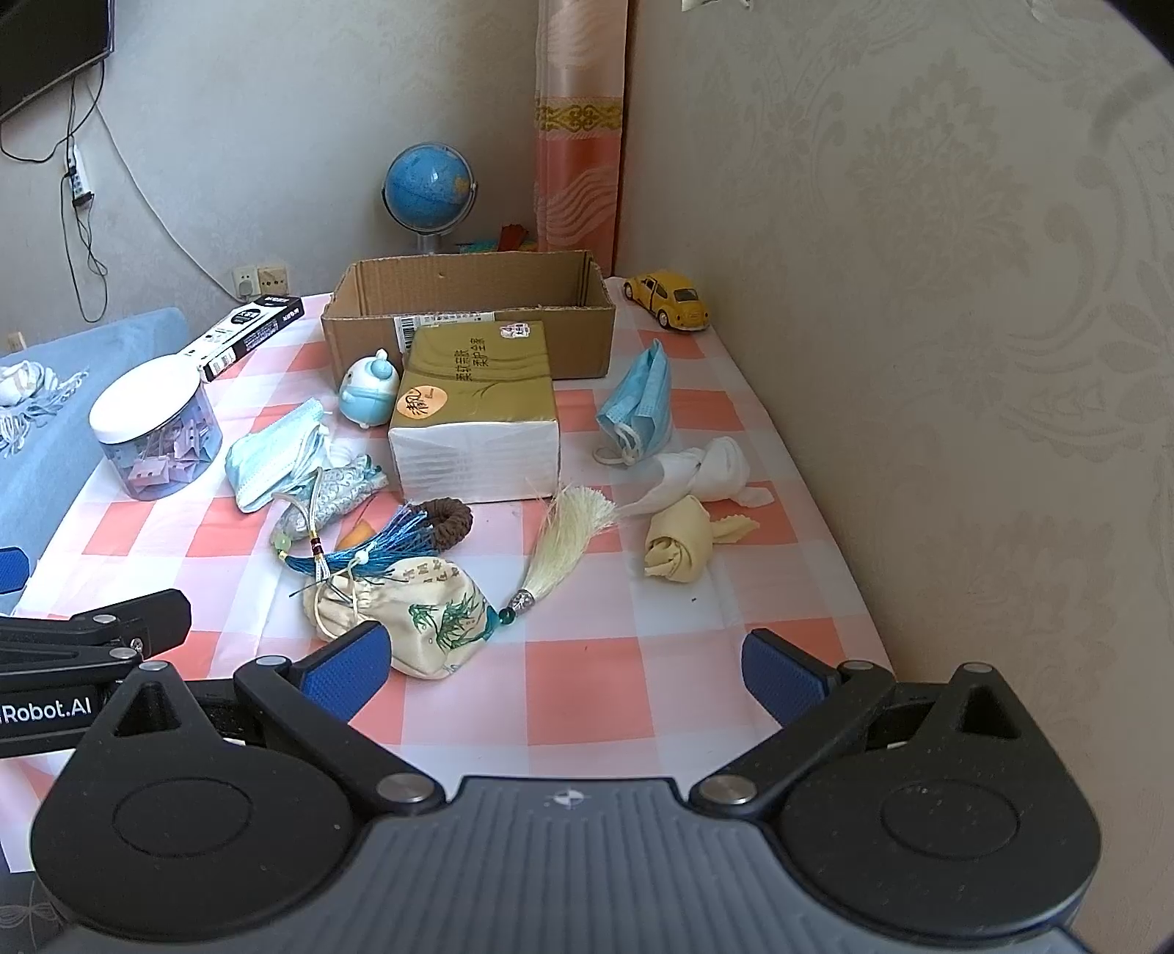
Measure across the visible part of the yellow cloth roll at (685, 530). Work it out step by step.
Physical size ~ 3.5 cm
Edge pixels: (667, 509), (709, 558)
Size in pixels = sqrt((709 - 667)**2 + (558 - 509)**2) = 65 px
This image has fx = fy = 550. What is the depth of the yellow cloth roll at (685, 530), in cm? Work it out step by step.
Distance = focal length * physical size / size in pixels = 550 * 3.5 / 65 = 29.6 cm
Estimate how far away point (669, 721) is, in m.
0.23
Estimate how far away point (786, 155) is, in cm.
34.1
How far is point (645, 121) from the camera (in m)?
0.70
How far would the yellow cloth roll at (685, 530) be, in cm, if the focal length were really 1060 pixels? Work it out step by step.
Distance = focal length * physical size / size in pixels = 1060 * 3.5 / 65 = 57.1 cm
